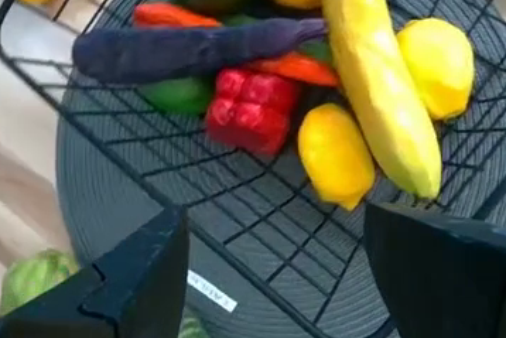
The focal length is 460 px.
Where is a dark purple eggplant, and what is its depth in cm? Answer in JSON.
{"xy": [132, 55], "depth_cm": 28.8}
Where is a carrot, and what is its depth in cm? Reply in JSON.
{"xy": [291, 65], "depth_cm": 30.2}
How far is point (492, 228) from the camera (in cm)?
7.5
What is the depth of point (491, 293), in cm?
6.2
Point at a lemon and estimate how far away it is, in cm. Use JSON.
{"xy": [436, 48], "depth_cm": 28.5}
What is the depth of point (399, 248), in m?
0.09
